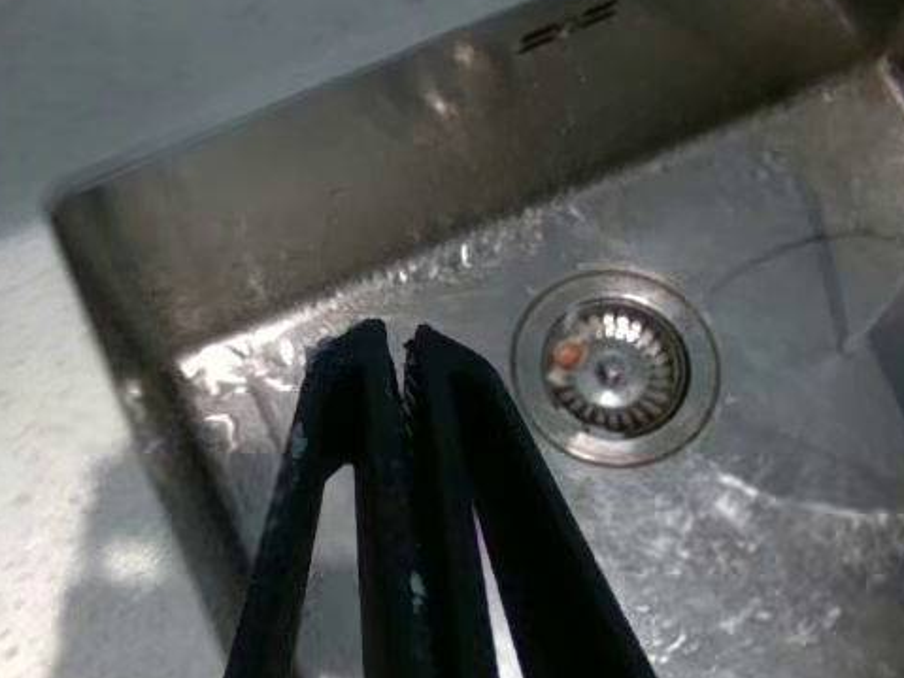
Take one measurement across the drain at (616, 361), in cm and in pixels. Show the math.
Physical size ≈ 11.1 cm
Endpoints: (616, 272), (616, 463)
Size in pixels = 463 - 272 = 191 px
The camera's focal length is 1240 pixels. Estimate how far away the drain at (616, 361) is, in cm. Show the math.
Depth = focal length · physical size / size in pixels = 1240 · 11.1 / 191 = 72.1 cm
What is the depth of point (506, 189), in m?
0.674
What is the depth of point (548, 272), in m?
0.703
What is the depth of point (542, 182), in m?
0.682
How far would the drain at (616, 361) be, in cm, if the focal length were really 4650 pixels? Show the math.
Depth = focal length · physical size / size in pixels = 4650 · 11.1 / 191 = 270.2 cm
